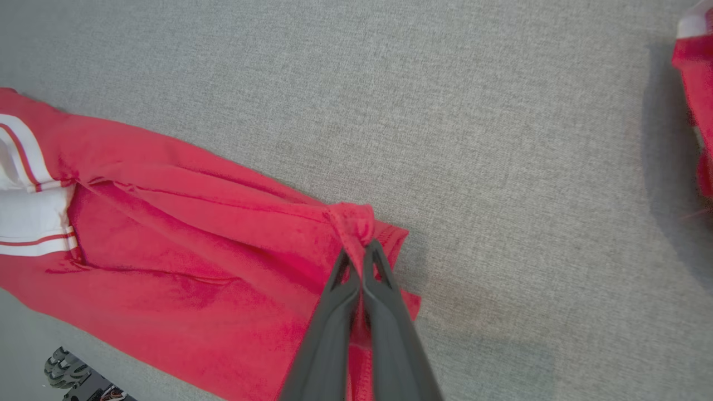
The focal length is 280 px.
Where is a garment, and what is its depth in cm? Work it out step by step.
Location: (167, 249)
Opposite edges: (136, 357), (207, 151)
Span in the image = √((207 − 136)² + (357 − 151)²) = 218 px
Actual span ≈ 14.8 cm
Depth = focal length × actual span ÷ span in the image = 280 × 14.8 ÷ 218 = 19.0 cm
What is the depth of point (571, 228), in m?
0.138
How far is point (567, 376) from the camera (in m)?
0.135
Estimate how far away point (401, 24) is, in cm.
17.2
